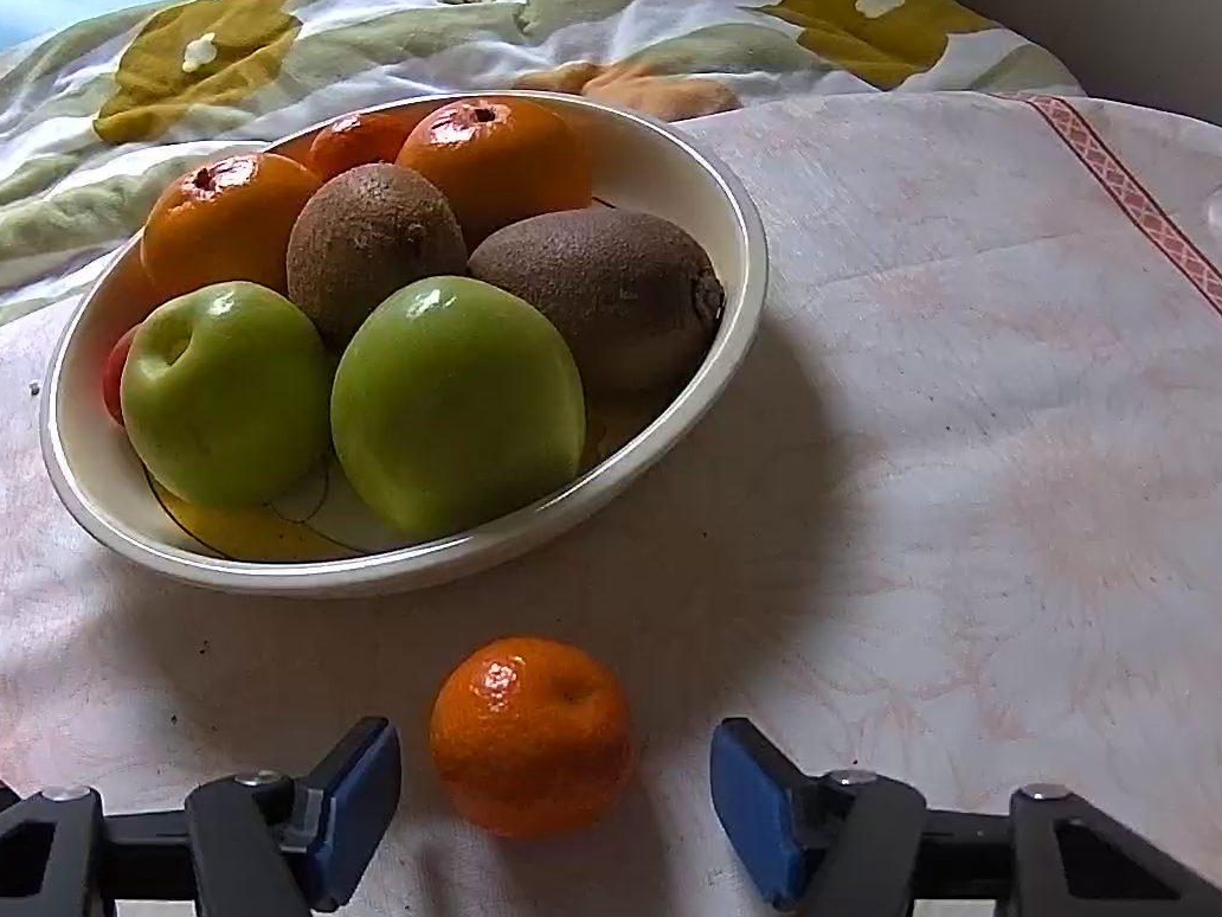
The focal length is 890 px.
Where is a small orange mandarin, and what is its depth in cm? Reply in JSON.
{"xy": [533, 736], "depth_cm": 13.2}
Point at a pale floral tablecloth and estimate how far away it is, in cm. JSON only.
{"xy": [1010, 415], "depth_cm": 21.3}
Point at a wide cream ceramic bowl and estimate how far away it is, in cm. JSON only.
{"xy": [726, 190], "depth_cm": 22.7}
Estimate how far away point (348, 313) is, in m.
0.200
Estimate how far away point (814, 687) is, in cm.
17.8
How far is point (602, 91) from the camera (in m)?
0.677
